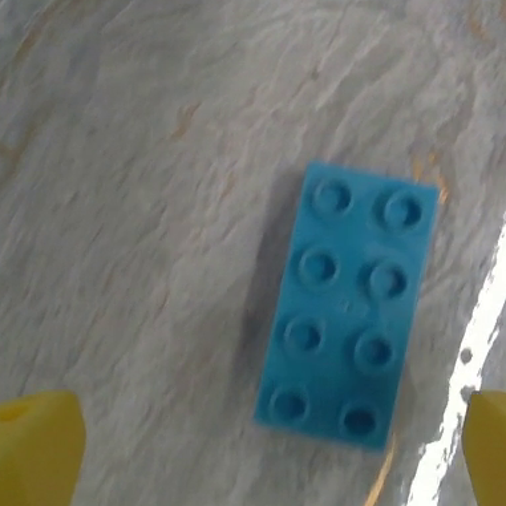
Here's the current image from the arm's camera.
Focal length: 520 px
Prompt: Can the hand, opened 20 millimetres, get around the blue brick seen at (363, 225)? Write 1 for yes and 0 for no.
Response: 0

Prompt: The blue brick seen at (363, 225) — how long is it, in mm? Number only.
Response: 62

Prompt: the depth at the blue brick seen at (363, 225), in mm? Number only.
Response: 121

